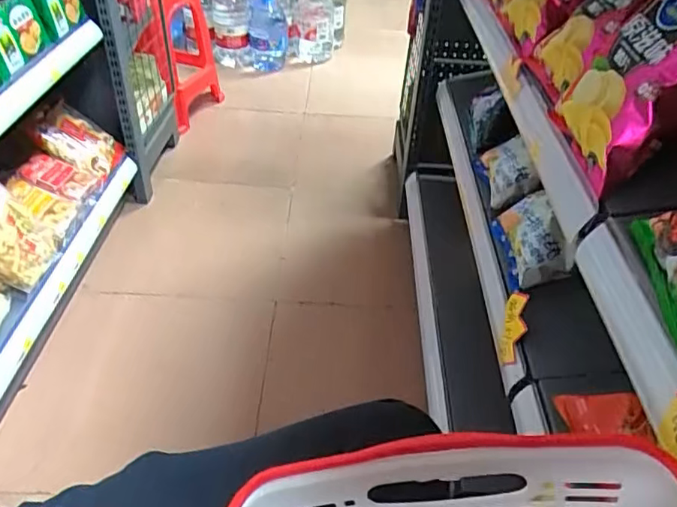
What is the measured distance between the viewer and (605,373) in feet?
2.111

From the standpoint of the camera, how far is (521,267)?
0.785m

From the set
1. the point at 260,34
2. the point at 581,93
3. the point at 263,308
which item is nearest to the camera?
the point at 581,93

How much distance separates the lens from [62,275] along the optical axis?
3.937 feet

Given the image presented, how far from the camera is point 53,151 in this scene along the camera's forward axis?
136.1 centimetres

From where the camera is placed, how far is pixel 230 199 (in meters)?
1.748

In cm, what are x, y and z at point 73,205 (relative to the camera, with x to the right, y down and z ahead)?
(-59.6, -10.7, 127.3)

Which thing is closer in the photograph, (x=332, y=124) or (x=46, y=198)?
(x=46, y=198)

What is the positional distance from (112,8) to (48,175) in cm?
41.2

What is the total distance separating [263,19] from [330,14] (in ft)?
1.006

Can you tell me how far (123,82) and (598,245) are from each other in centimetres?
120.4

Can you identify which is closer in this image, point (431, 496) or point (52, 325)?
point (431, 496)

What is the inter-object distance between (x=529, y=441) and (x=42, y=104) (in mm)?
1417

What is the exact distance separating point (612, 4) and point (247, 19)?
209.7cm

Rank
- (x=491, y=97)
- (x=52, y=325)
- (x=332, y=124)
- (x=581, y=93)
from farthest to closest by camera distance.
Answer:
(x=332, y=124) → (x=52, y=325) → (x=491, y=97) → (x=581, y=93)

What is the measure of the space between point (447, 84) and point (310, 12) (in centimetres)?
139.3

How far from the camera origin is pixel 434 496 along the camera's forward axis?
0.412 metres

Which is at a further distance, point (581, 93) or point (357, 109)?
point (357, 109)

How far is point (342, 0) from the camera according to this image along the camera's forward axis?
252.9 centimetres

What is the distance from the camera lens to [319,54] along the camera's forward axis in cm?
263.9

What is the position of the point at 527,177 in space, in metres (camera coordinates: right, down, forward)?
(0.292, -0.118, 0.873)

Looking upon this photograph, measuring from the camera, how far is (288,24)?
2399mm

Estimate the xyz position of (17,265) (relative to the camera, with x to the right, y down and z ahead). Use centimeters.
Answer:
(-61.2, 2.2, 107.7)
